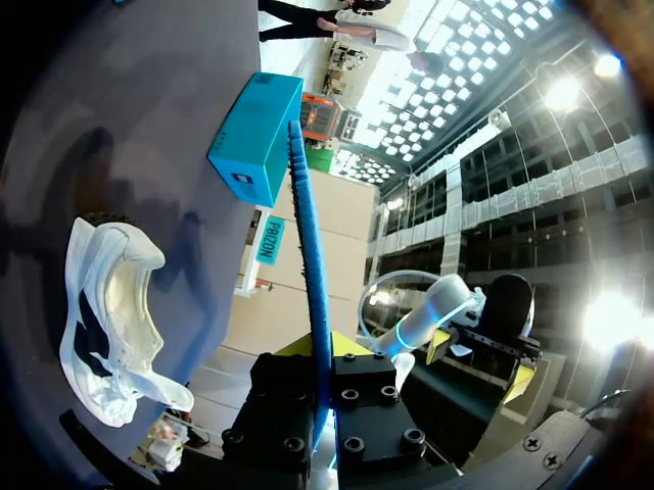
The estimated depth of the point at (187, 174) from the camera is 34 cm.
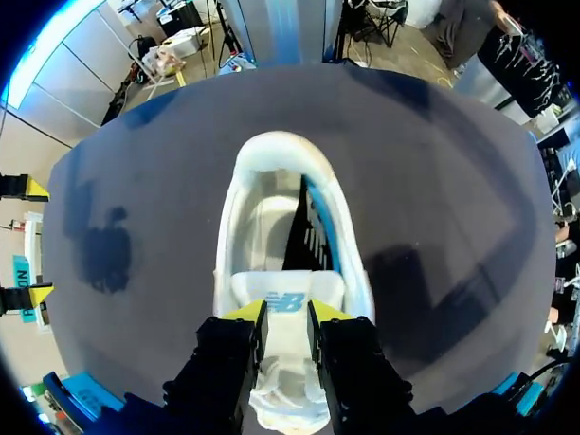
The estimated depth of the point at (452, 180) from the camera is 20 cm.
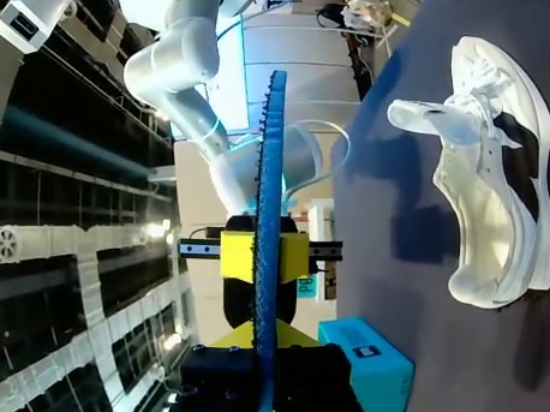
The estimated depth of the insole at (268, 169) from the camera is 9 cm.
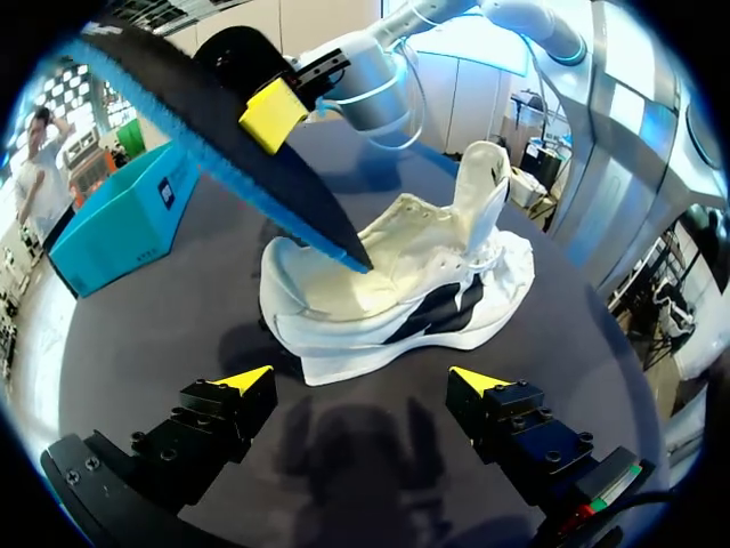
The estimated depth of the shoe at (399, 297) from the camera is 15 cm.
